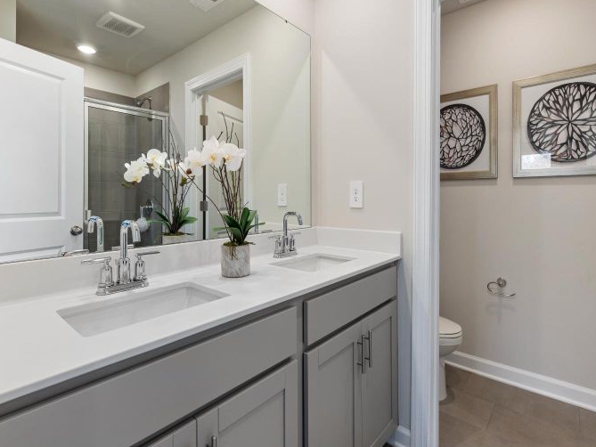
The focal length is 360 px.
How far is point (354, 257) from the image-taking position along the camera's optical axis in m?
1.66

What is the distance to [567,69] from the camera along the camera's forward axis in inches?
78.5

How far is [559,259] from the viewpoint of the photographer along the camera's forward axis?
6.79ft

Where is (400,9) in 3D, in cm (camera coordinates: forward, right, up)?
(164, 48, 101)

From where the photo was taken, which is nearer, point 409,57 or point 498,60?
point 409,57

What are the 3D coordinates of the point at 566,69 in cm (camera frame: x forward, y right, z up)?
(200, 154, 88)

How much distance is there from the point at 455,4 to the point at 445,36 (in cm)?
20

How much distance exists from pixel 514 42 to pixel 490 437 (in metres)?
2.25

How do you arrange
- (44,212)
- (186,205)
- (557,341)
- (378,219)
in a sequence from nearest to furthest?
1. (44,212)
2. (186,205)
3. (378,219)
4. (557,341)

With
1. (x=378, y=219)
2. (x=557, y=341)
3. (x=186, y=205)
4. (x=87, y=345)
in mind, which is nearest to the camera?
(x=87, y=345)

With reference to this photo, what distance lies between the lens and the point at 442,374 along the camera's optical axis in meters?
2.09

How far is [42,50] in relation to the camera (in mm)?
1092

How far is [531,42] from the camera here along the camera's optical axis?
83.0 inches

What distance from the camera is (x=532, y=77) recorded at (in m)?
2.11

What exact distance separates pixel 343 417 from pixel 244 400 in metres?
0.54

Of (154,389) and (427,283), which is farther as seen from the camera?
(427,283)

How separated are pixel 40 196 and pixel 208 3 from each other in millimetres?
1041

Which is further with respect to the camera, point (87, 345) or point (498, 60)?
point (498, 60)

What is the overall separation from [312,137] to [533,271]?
157cm

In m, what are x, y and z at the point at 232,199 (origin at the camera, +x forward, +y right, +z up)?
(1.64, -0.30, 0.11)

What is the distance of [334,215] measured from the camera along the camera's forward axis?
1969 mm

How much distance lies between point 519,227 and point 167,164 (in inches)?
81.5

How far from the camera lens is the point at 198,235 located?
1516 millimetres
